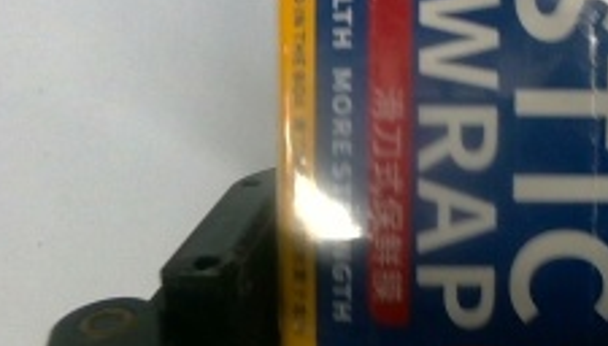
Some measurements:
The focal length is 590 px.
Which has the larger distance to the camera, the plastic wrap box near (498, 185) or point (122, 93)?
point (122, 93)

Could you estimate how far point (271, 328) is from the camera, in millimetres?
78 mm

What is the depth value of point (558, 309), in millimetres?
60 mm

